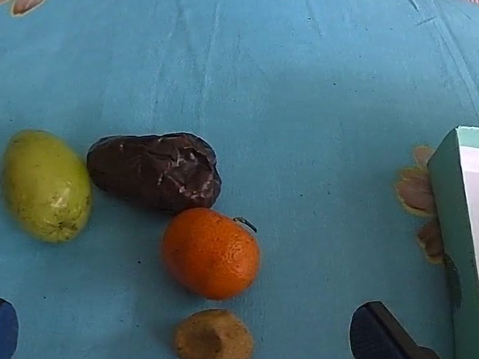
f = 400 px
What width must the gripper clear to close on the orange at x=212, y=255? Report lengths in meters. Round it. The real width of the orange at x=212, y=255 is roughly 0.03 meters.
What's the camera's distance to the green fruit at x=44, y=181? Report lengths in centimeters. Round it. The camera sees the green fruit at x=44, y=181 at a depth of 14 centimeters.
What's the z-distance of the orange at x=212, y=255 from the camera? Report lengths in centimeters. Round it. The camera is separated from the orange at x=212, y=255 by 13 centimeters.
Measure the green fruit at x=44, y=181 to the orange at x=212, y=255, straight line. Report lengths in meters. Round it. The straight-line distance between the green fruit at x=44, y=181 and the orange at x=212, y=255 is 0.07 meters.
